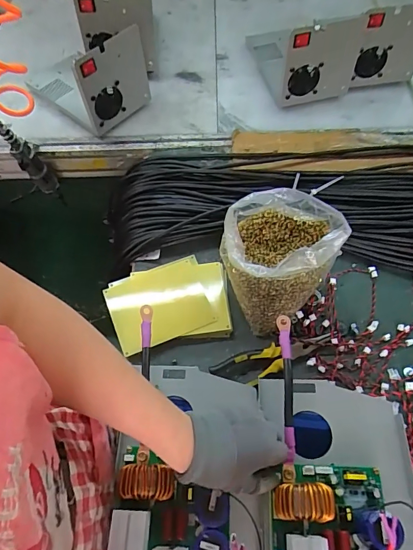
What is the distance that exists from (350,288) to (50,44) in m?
0.927

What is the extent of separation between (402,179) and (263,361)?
458 millimetres

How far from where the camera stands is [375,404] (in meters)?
0.492

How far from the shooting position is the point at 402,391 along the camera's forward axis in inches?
22.66

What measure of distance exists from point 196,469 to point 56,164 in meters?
0.724

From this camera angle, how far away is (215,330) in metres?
0.628

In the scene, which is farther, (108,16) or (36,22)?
(36,22)

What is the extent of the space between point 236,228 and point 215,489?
34.8 cm

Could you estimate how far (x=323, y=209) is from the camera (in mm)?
569

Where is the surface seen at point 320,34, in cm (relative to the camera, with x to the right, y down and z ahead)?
(21.7, -45.7, 75.6)

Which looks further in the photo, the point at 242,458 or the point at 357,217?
the point at 357,217

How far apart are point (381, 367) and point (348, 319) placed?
86 millimetres

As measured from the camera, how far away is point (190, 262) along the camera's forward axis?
26.92 inches

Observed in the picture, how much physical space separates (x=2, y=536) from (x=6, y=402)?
6.1 cm

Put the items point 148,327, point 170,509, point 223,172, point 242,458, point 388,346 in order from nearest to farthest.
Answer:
point 242,458 < point 170,509 < point 148,327 < point 388,346 < point 223,172

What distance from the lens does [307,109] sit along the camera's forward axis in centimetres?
88.6

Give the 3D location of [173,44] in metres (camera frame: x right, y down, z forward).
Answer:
(-0.085, -0.584, 1.008)

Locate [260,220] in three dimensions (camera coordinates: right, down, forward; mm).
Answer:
(83, -84, 614)

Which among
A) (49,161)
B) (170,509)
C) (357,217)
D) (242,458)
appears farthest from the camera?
(49,161)

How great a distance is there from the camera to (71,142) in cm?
84.1

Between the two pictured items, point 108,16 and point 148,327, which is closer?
point 148,327

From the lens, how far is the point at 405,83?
0.893 m

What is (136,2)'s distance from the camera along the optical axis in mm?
780
